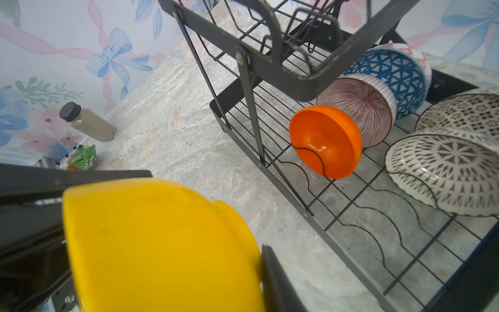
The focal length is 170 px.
Q: From where the camera stands, is the pink striped bowl near (357,93) or the blue bowl near (385,63) closer?
A: The blue bowl
Q: Estimate the orange bowl near (324,131)'s real width, not how big it looks in the image. Answer in mm. No need to be exact. Spell it out.
A: One hundred four millimetres
Q: How far apart are the pink striped bowl near (357,93) and the blue bowl near (385,63) in real space, point to point in mm? No need to be exact. Spell it out.
A: Fifty millimetres
